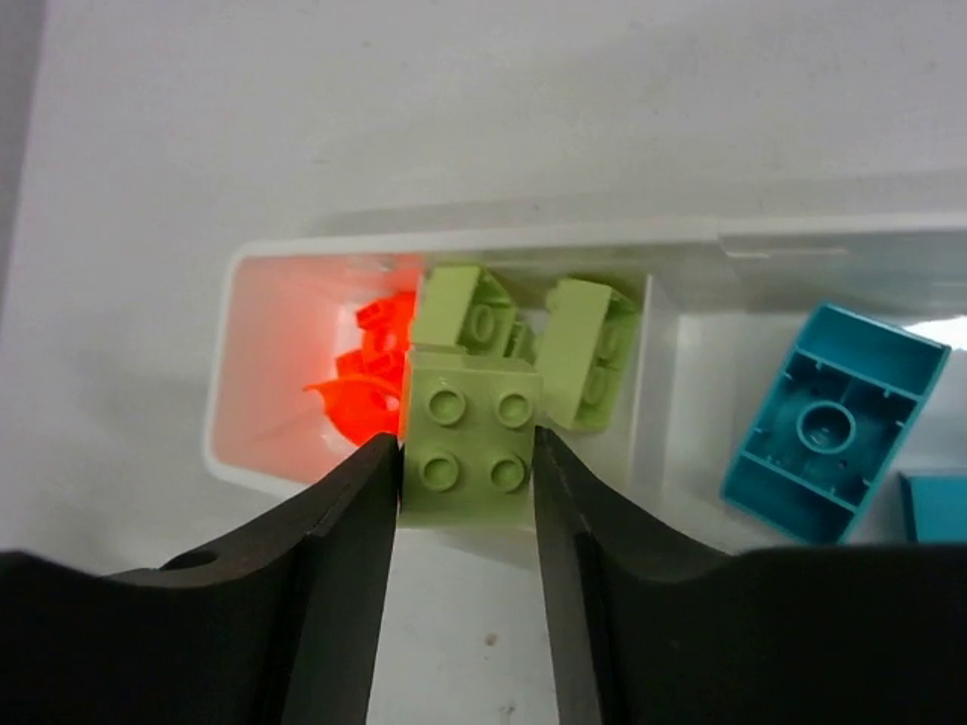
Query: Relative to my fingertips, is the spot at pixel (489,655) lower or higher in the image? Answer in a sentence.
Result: The spot at pixel (489,655) is lower in the image.
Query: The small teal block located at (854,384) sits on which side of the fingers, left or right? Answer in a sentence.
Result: The small teal block located at (854,384) is positioned to the gripper's right.
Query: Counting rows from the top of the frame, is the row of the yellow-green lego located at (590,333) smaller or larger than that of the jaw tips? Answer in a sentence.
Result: The row number is smaller for the yellow-green lego located at (590,333).
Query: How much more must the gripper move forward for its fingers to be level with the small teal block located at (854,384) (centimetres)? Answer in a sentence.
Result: The axial distance from the jaws to the small teal block located at (854,384) is 1.0 cm.
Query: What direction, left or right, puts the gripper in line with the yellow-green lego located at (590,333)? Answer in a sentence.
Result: For alignment with the yellow-green lego located at (590,333), the direction of travel is right.
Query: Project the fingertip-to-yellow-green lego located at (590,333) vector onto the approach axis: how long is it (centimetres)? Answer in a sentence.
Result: In the gripper's forward direction, the gap from the tips to the yellow-green lego located at (590,333) measures 4.9 cm.
